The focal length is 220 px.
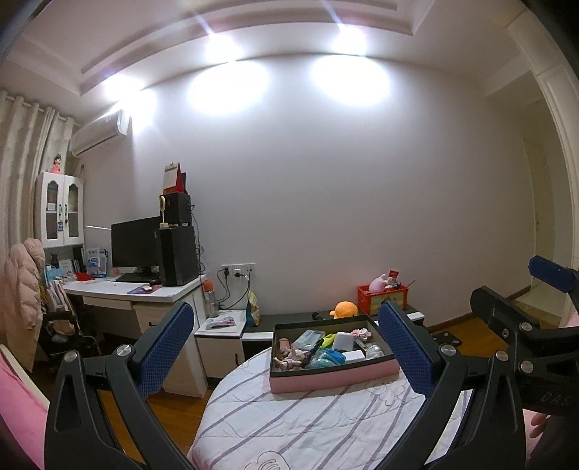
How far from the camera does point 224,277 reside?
1.55 m

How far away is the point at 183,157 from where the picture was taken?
1.54 m

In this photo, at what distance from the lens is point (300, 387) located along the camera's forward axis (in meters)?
0.37

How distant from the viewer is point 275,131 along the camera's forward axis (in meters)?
1.51

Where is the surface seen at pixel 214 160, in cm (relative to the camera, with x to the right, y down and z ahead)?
(-51.8, -57.5, 153.1)

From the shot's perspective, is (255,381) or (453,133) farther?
(453,133)

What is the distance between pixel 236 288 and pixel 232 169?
856mm

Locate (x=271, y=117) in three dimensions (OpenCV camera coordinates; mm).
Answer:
(-90, -903, 1504)

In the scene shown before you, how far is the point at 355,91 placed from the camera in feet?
4.84

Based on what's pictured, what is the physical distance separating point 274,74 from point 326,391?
201.0 cm

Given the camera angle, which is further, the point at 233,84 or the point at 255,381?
the point at 233,84

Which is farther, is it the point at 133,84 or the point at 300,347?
the point at 133,84

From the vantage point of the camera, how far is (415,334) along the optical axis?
0.07 meters

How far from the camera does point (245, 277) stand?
1.54 metres

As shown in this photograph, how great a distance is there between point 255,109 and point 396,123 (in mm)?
1137

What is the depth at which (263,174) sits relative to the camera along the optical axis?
152.7 cm

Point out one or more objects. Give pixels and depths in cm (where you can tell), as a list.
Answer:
- red crate (386, 297)
- striped bed cover (307, 427): 27.2 cm
- desk (108, 287): 118.7 cm
- monitor (136, 246): 140.2 cm
- pink jacket (21, 288)
- clear case (307, 337)

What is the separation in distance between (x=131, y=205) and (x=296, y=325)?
173.6cm
